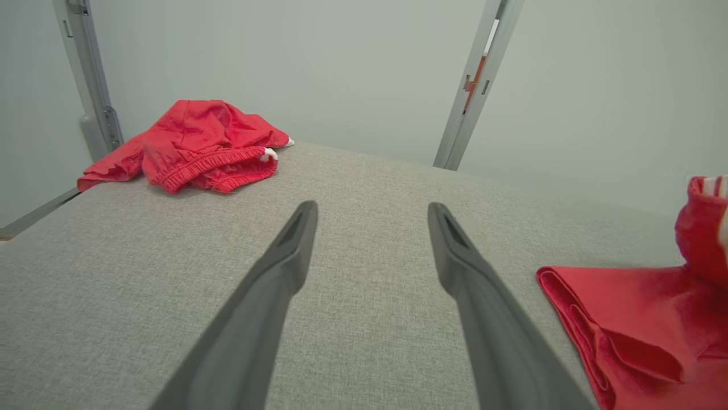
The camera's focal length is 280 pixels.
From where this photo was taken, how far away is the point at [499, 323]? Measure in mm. 61 mm
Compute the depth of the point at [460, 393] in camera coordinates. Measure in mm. 186 mm
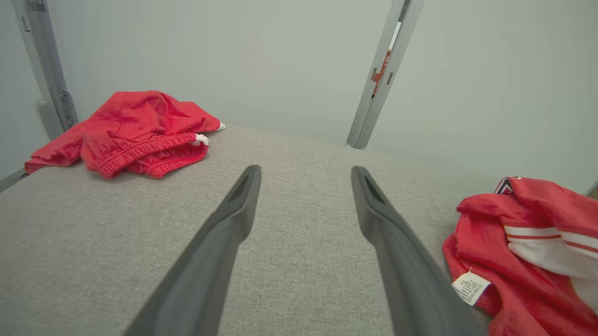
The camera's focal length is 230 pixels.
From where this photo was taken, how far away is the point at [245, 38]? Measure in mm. 649 mm
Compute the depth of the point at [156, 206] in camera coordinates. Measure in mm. 246 mm
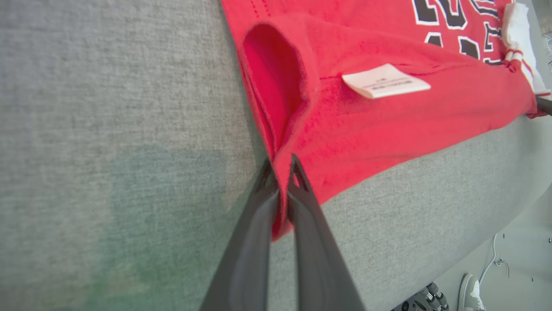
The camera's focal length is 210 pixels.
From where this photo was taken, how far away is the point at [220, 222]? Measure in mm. 85 mm
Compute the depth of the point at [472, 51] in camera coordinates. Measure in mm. 171 mm
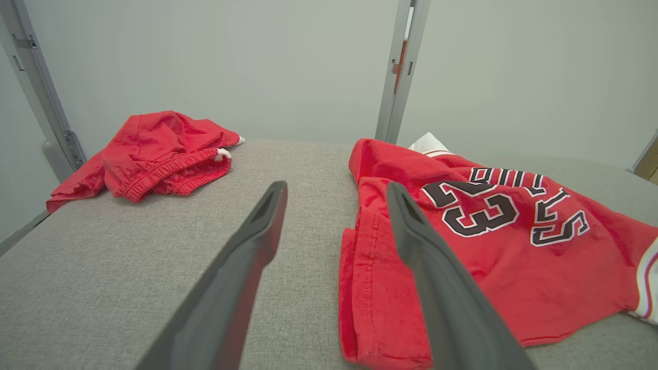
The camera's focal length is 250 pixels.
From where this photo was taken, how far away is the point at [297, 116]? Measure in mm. 773 mm
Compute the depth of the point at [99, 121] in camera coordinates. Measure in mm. 757 mm
